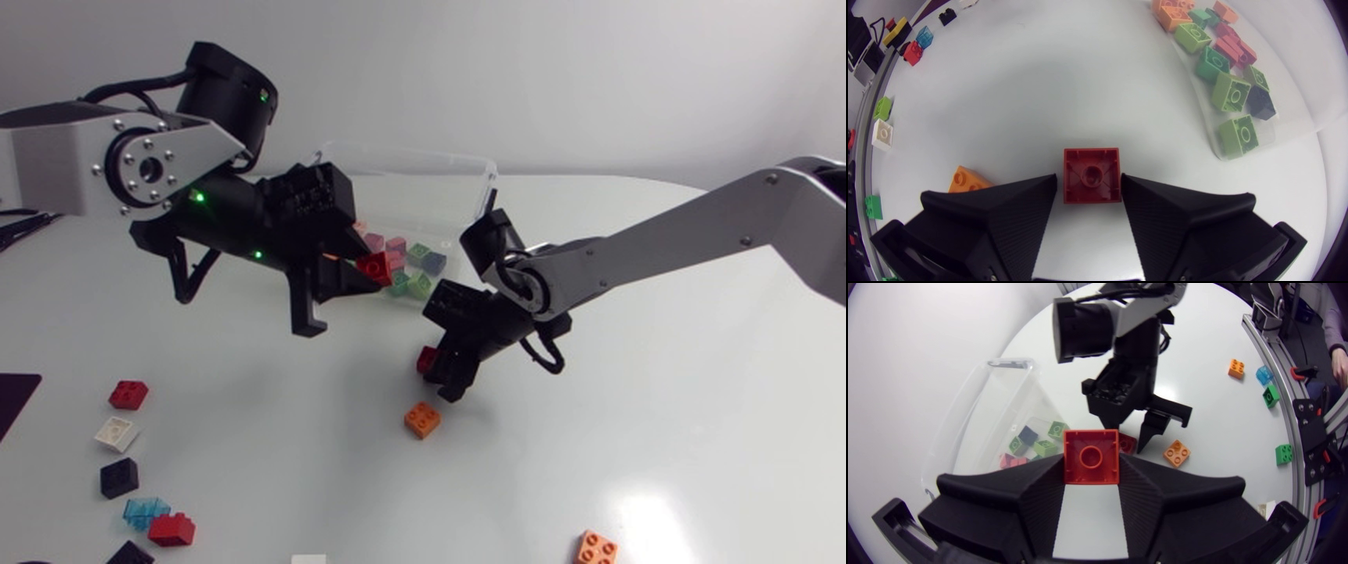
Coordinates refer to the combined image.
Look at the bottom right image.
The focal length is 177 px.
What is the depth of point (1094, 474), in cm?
9.8
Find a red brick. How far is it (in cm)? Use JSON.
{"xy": [1091, 456], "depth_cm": 9.9}
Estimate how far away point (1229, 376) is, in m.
0.27
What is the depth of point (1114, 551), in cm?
20.7
